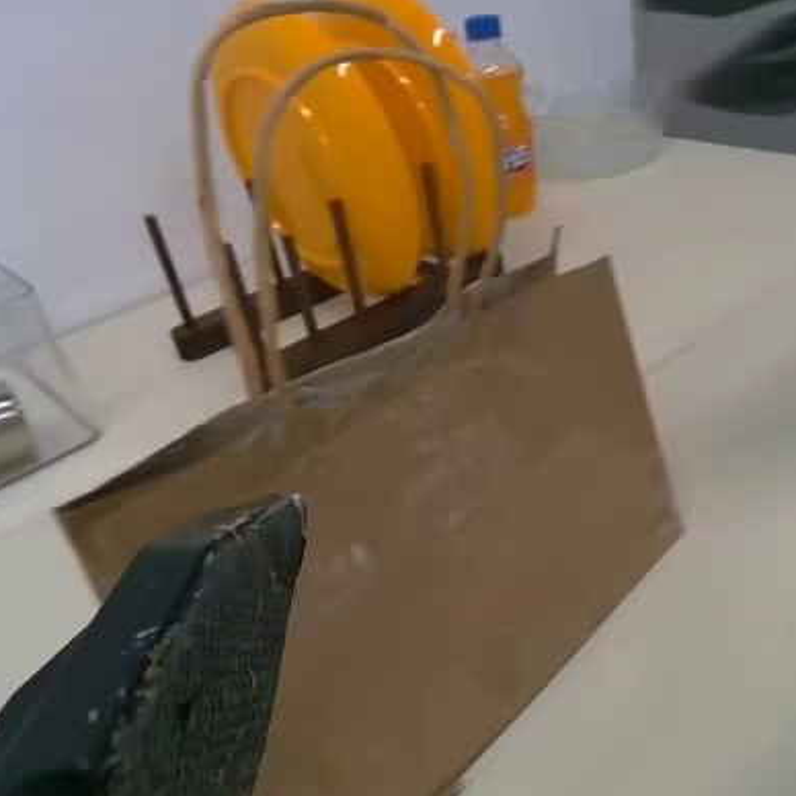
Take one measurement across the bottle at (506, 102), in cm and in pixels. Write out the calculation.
Physical size: about 14.9 cm
Edge pixels: (483, 15), (533, 204)
Apparent size = sqrt((533 - 483)^2 + (204 - 15)^2) = 196 px
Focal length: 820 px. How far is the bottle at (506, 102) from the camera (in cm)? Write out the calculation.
Distance = focal length * physical size / apparent size = 820 * 14.9 / 196 = 62.3 cm
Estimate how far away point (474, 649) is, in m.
0.267
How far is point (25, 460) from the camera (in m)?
0.451
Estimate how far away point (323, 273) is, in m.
0.552
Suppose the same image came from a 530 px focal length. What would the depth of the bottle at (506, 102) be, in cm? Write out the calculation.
Distance = focal length * physical size / apparent size = 530 * 14.9 / 196 = 40.3 cm
